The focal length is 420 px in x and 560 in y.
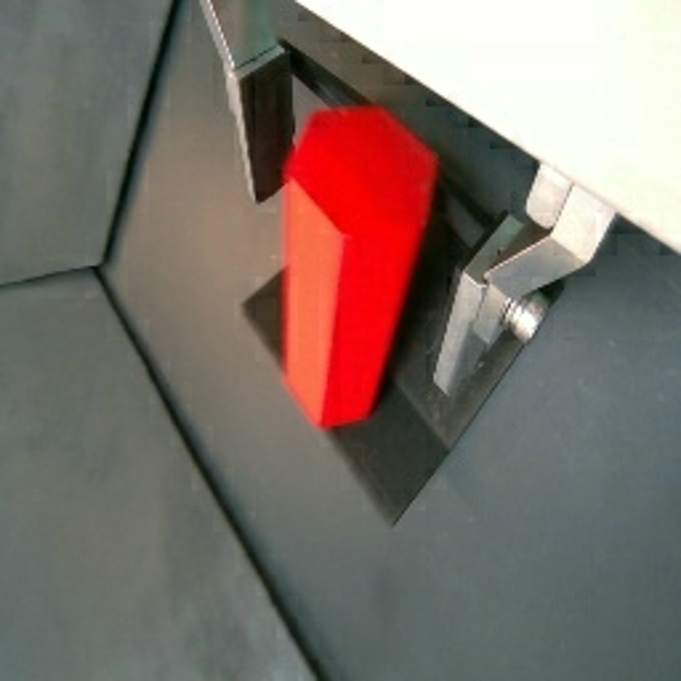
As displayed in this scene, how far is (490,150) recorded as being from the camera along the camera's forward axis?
19.1cm

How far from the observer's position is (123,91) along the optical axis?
31.0 centimetres

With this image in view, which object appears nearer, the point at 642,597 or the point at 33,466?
the point at 642,597

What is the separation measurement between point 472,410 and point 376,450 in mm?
48

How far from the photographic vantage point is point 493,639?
0.208 m

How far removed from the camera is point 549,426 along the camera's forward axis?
0.186m

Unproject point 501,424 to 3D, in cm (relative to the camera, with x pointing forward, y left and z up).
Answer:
(19.7, -8.0, -3.0)

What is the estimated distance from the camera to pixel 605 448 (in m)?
0.175

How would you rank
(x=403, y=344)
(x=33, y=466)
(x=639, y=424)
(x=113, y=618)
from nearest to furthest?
(x=639, y=424)
(x=403, y=344)
(x=113, y=618)
(x=33, y=466)

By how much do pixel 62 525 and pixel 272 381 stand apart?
0.582 feet

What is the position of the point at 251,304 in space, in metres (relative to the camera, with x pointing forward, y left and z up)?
(0.234, 0.046, 0.015)

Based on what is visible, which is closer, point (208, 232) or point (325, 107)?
point (325, 107)

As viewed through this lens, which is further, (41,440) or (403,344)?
(41,440)

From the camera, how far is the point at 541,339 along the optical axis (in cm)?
18.5

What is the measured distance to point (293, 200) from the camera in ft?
0.435

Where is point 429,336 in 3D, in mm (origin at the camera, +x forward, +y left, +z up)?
(206, -48, 1)

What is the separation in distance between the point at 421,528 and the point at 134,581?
20.0cm

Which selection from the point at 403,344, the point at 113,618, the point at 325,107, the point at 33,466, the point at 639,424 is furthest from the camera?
the point at 33,466

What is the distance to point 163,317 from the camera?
13.14 inches

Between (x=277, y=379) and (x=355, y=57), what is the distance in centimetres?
15.1

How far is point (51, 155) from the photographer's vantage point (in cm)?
32.7

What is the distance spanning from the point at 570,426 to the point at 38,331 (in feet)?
1.318

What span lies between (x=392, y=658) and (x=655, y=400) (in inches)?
6.79
